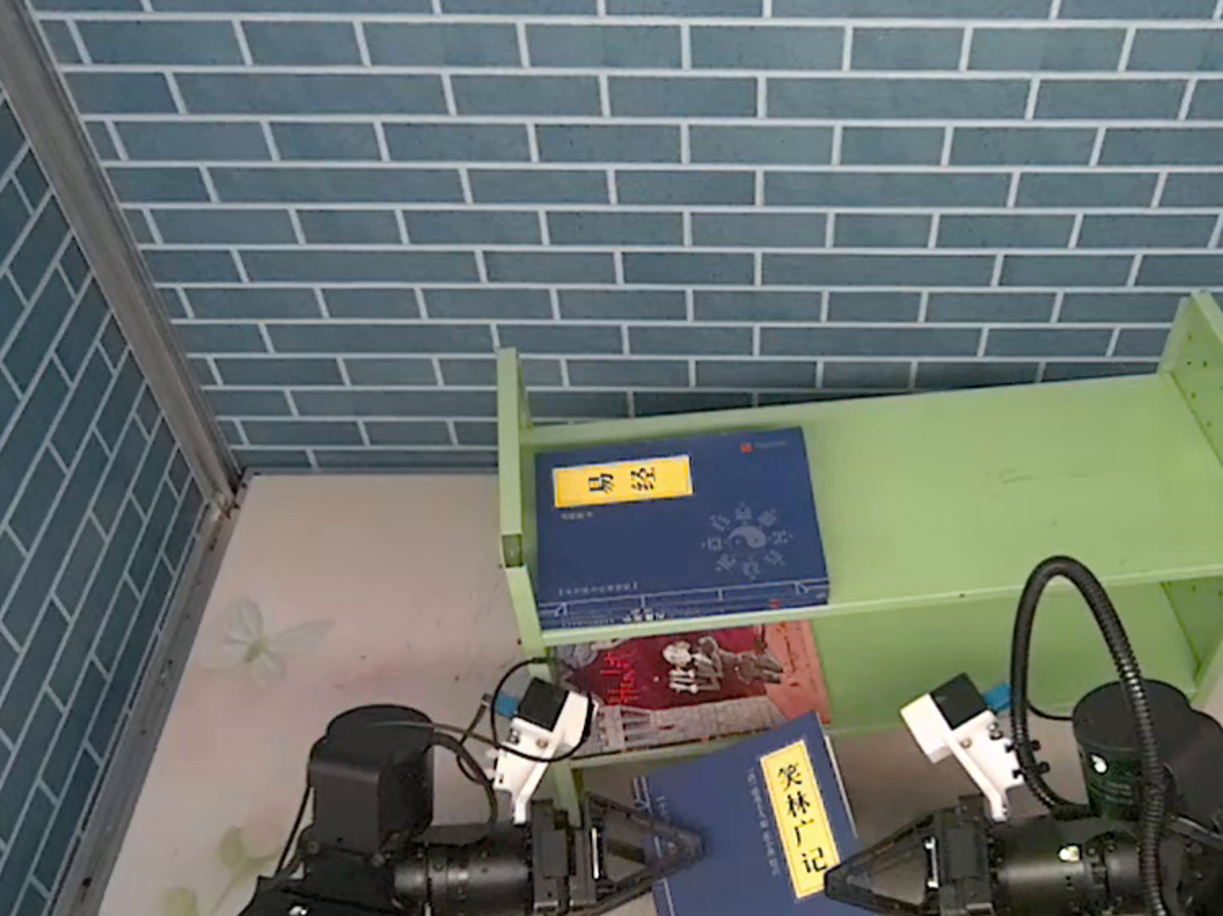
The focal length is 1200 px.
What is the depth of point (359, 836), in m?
0.638
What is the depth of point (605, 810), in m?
0.690
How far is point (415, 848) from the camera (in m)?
0.684
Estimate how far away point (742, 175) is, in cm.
102.7
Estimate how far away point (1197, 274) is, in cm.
109.5
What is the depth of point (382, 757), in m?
0.637
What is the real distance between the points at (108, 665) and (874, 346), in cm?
76.8
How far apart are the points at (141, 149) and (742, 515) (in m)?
0.637
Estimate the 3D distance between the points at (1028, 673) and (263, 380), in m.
0.864
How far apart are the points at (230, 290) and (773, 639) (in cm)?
62.0
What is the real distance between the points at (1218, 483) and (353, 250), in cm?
76.3
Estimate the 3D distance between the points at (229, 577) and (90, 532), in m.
0.146
